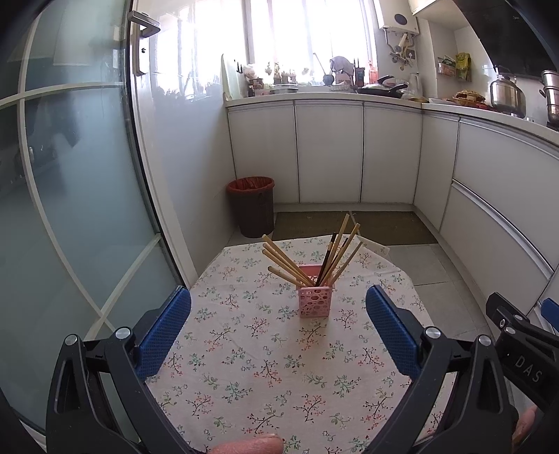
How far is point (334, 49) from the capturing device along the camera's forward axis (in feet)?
4.309

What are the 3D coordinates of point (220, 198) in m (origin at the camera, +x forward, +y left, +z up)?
(1.119, 0.317, 0.162)

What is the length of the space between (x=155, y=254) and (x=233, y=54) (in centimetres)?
142.8

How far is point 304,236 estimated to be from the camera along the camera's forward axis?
1.207 meters

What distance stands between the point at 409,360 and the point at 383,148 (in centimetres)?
133.4

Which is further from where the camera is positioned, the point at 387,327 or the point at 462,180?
the point at 462,180

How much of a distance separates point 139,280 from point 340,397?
462mm

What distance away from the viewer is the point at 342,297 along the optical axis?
499mm

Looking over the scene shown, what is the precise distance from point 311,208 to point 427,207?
0.766 metres

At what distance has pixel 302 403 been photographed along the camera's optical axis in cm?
28.5

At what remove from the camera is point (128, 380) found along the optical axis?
1.64 inches

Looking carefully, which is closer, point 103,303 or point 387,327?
point 387,327

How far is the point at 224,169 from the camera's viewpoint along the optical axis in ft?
3.790

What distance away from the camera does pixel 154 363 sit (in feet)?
0.217

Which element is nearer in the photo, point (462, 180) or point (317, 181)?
point (462, 180)

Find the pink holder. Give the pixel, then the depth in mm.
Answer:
(313, 300), 430 mm

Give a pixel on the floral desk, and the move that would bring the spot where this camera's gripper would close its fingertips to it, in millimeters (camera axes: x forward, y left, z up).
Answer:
(245, 367), offset (227, 68, -239)

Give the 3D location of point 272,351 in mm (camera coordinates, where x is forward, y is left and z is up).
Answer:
(389, 15, -251)

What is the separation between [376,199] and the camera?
4.352 ft
